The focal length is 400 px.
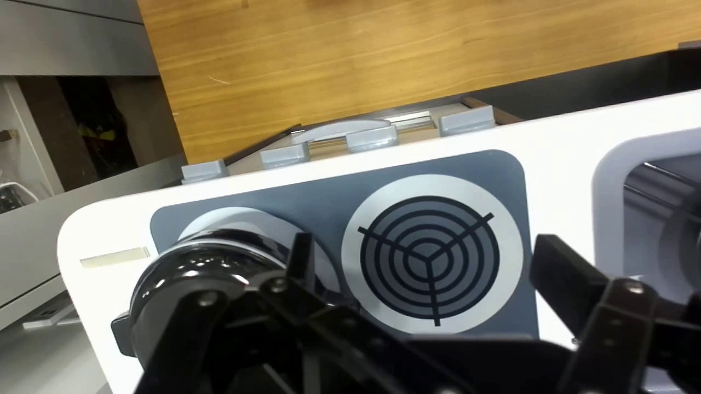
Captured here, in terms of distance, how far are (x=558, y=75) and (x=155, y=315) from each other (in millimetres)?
644

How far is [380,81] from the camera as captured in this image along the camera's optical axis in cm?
73.7

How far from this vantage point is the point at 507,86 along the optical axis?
25.22 inches

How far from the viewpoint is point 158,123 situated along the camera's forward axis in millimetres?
1045

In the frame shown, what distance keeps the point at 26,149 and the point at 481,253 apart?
31.04 inches

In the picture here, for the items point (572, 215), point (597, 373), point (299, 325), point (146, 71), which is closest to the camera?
point (597, 373)

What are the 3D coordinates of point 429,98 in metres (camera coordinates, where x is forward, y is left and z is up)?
(0.734, -0.144, 0.183)

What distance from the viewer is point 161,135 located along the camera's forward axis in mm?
1053

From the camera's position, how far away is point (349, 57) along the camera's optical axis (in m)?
0.733

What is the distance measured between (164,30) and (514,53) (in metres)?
0.647

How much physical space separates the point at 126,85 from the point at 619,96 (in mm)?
1066

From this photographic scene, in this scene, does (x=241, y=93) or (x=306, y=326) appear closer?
(x=306, y=326)

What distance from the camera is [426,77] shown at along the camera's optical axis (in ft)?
2.373

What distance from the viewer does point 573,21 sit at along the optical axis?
0.663 metres

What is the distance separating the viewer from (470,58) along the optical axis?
2.306 ft

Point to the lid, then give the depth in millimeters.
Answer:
[202,279], 220 millimeters

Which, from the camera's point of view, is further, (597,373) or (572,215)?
(572,215)

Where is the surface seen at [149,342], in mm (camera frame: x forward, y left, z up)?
(238, 119, -85)
